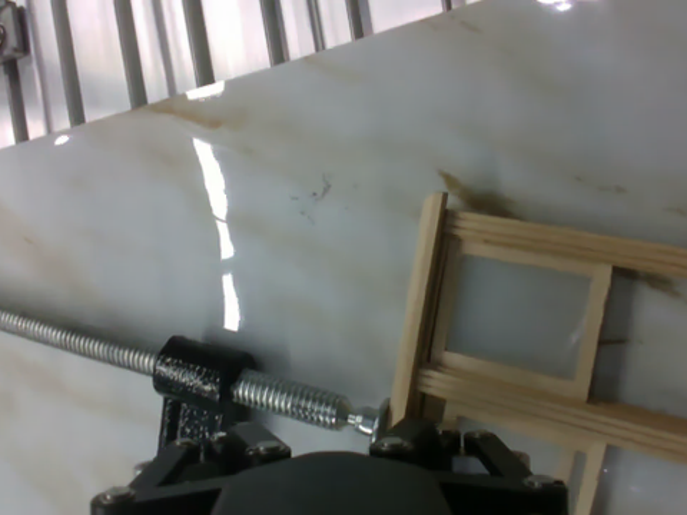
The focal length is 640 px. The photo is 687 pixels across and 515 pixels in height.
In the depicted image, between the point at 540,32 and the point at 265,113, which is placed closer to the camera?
the point at 540,32

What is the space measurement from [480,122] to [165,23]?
0.163 meters

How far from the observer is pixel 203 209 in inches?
12.22

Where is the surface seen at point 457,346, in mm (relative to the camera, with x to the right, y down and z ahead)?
(46, 36, 259)

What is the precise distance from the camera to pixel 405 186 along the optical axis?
10.66 inches

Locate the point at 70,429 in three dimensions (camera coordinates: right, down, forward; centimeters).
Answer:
(-14.7, 9.3, 35.1)

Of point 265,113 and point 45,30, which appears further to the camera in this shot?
point 45,30

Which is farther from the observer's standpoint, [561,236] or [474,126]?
[474,126]

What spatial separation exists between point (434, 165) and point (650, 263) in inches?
3.51

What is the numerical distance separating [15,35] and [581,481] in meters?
0.346

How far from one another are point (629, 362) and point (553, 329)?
29mm

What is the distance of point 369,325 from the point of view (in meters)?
0.281

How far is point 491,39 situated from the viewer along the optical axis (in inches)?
9.99

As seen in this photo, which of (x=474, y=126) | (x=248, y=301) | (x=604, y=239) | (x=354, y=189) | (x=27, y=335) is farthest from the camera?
(x=27, y=335)

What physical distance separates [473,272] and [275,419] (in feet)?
0.385

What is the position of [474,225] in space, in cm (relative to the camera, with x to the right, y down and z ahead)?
(5.0, -1.2, 24.6)

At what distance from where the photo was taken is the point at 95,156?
1.096 ft

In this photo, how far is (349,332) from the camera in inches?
11.20

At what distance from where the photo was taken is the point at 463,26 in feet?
0.846

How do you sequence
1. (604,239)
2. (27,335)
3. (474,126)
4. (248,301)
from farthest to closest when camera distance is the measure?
(27,335) > (248,301) > (474,126) > (604,239)

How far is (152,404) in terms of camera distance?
329 millimetres

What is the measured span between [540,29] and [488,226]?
7.8cm

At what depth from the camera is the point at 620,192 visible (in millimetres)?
239
